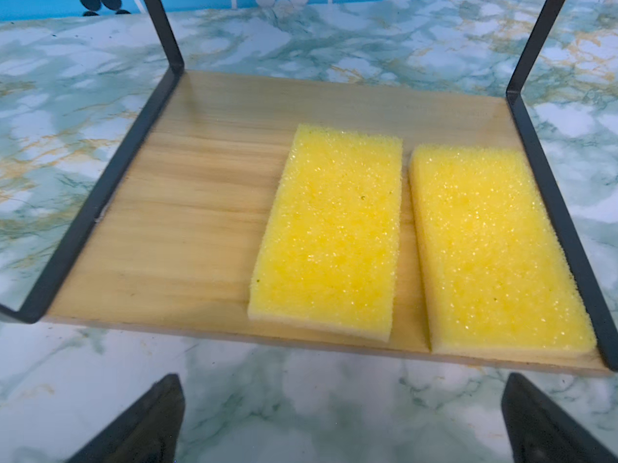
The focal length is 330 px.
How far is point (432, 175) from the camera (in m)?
0.195
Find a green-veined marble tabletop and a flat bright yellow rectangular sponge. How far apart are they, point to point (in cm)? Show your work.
Green-veined marble tabletop: pixel (4, 134), depth ≈ 24.2 cm
Flat bright yellow rectangular sponge: pixel (327, 230), depth ≈ 16.9 cm
Difference in the image plane ≈ 25.0 cm
Depth difference = 24.2 − 16.9 = 7.3 cm
Distance = √(difference in the image plane² + depth difference²) = √(25.0² + 7.3²) = 26.0 cm
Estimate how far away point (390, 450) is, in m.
0.144
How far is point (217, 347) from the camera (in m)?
0.166
